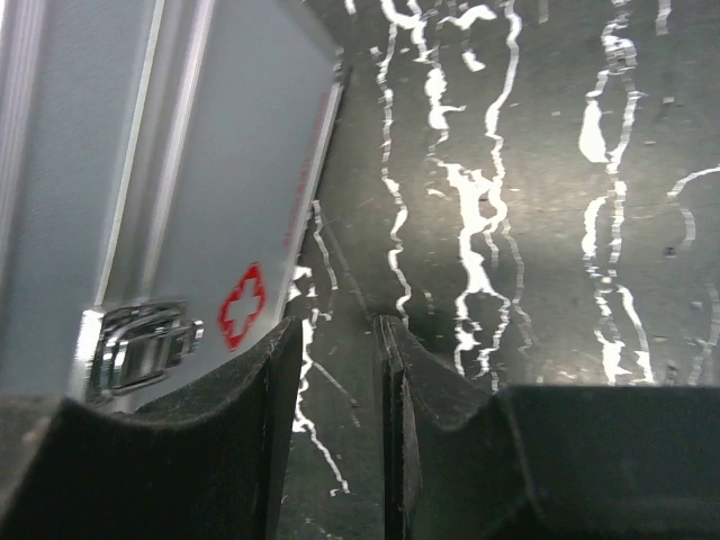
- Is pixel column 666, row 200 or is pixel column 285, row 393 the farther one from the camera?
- Farther: pixel column 666, row 200
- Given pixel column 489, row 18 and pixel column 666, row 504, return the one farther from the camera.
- Looks like pixel column 489, row 18.
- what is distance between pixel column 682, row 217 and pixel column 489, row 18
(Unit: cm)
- Just about 12.3 centimeters.
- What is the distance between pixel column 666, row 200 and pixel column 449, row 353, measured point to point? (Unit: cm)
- roughly 11.7 centimeters
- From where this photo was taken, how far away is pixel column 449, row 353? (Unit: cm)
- Maybe 21.8 centimeters.
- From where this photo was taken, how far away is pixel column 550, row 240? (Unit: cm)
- 20.2 centimeters from the camera.
